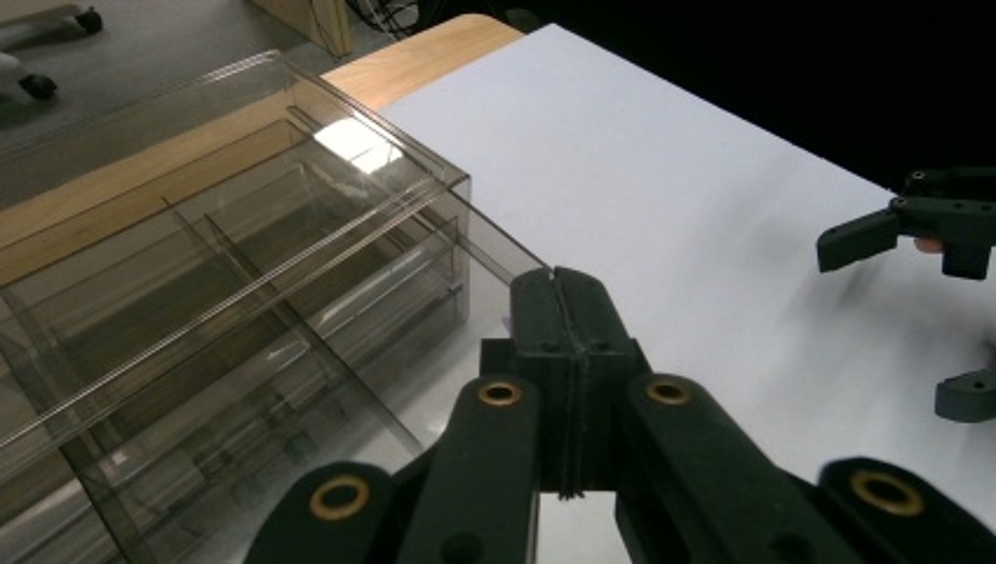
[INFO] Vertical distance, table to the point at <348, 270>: 8.9 centimetres.
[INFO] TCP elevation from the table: 14.4 centimetres.
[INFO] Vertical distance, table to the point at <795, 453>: 0.0 centimetres.
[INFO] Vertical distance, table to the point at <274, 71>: 10.0 centimetres.
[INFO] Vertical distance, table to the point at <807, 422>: 0.0 centimetres.
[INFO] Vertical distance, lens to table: 23.8 centimetres.
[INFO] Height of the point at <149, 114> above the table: 10.1 centimetres.
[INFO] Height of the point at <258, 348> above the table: 8.6 centimetres.
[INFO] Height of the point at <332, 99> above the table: 10.3 centimetres.
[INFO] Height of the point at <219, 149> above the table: 7.5 centimetres.
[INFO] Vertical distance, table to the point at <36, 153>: 9.9 centimetres.
